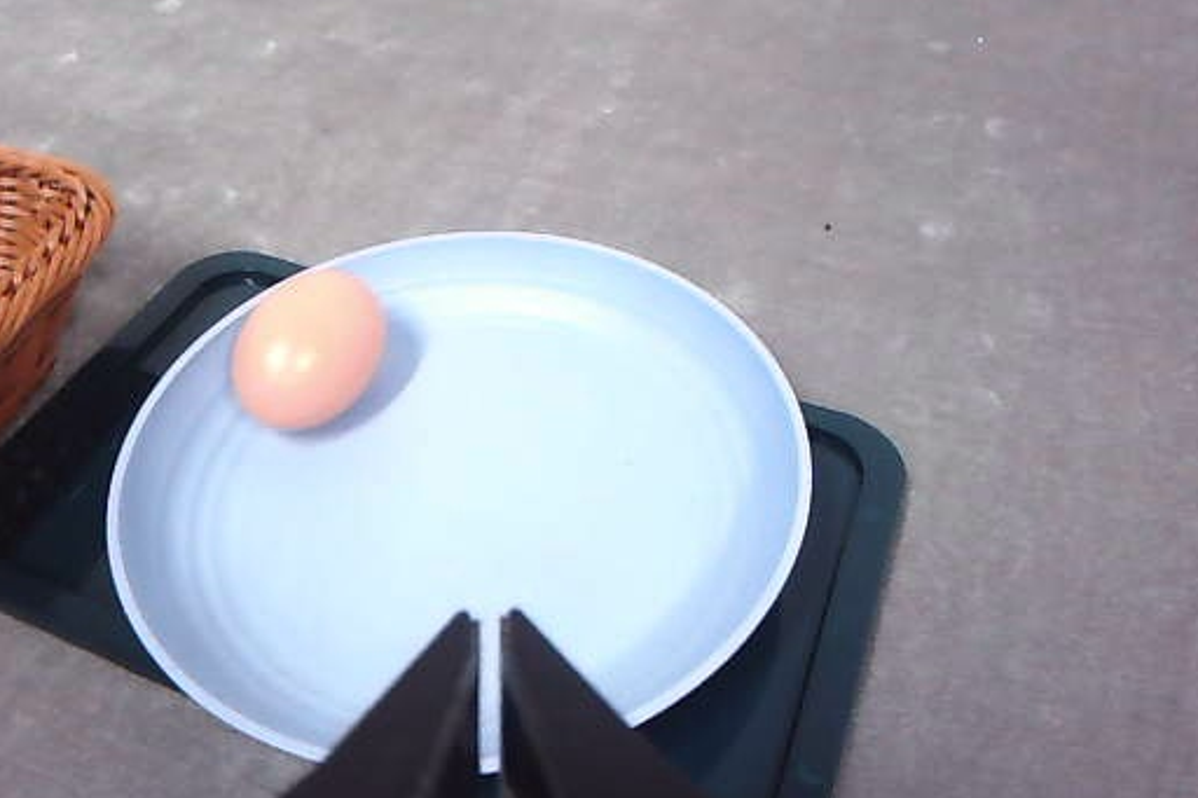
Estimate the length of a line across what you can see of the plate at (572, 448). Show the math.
True span ≈ 19.2 cm
Edges: (112, 475), (803, 522)
Span in the image = √((803 - 112)² + (522 - 475)²) = 693 px
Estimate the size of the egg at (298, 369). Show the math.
True span ≈ 5.4 cm
Edges: (271, 424), (347, 273)
Span in the image = √((347 - 271)² + (424 - 273)²) = 169 px
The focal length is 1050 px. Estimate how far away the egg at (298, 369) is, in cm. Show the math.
Depth = focal length · true span / span in the image = 1050 · 5.4 / 169 = 33.6 cm
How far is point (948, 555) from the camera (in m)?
0.308
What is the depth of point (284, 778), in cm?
27.1
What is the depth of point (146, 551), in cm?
29.6
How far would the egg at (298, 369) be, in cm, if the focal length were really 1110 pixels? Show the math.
Depth = focal length · true span / span in the image = 1110 · 5.4 / 169 = 35.5 cm
